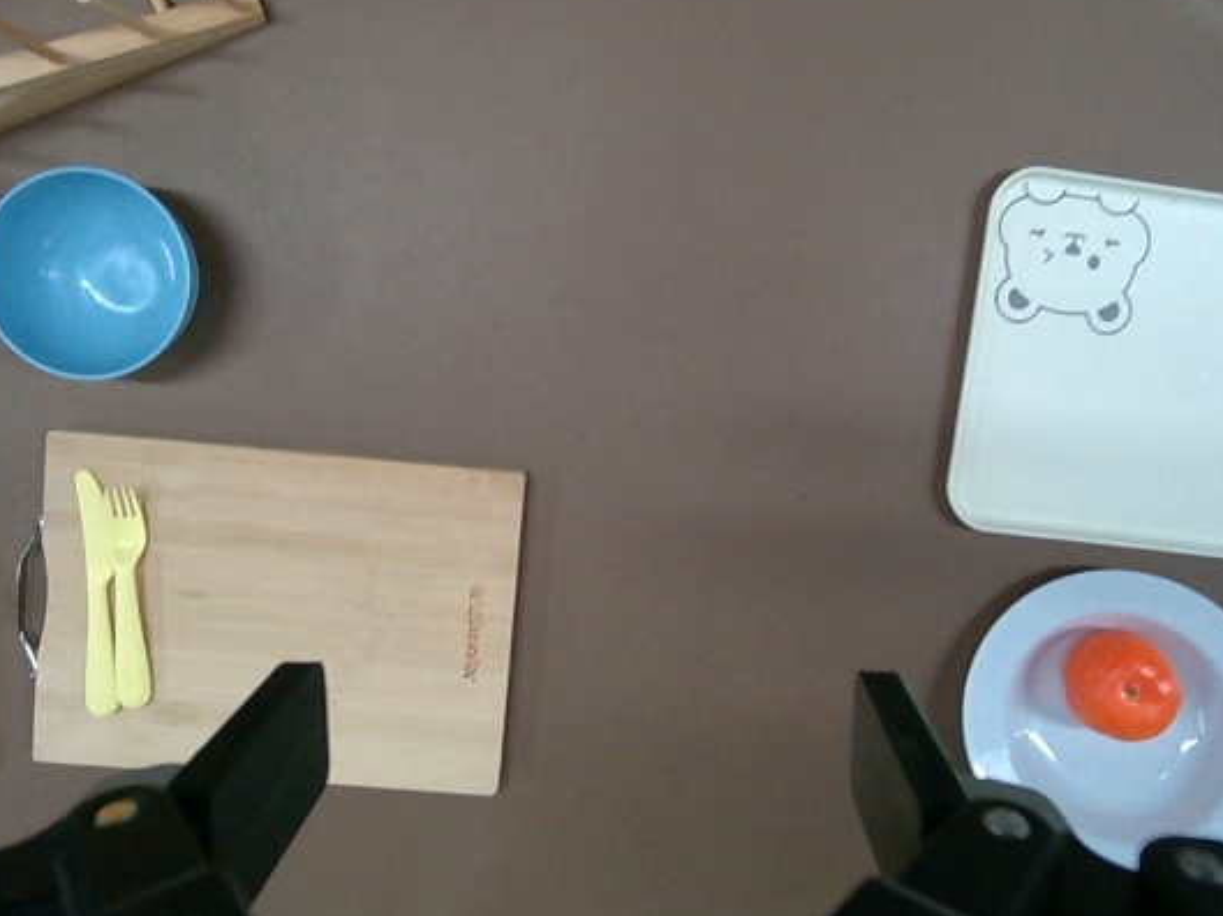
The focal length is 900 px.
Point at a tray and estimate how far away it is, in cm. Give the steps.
Pixel: (1173, 394)
Opposite edges: (1161, 548), (1200, 192)
Apparent size = √((1200 − 1161)² + (548 − 192)²) = 358 px
True size ≈ 26.6 cm
Depth = focal length × true size ÷ apparent size = 900 × 26.6 ÷ 358 = 66.9 cm
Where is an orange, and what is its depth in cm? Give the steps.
Pixel: (1120, 678)
Opposite edges: (1123, 630), (1123, 739)
Apparent size = 739 − 630 = 109 px
True size ≈ 7.7 cm
Depth = focal length × true size ÷ apparent size = 900 × 7.7 ÷ 109 = 63.6 cm
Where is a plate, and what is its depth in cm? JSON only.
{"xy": [1127, 794], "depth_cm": 68.4}
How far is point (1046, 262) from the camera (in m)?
0.650
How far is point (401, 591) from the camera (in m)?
0.634
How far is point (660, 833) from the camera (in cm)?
66.8
